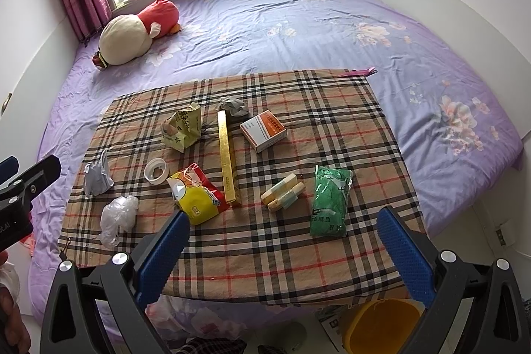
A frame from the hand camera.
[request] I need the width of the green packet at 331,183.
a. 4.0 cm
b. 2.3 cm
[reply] a
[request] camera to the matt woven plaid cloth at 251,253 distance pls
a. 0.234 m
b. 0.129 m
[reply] a
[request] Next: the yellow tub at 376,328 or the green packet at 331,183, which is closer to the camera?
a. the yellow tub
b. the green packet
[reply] b
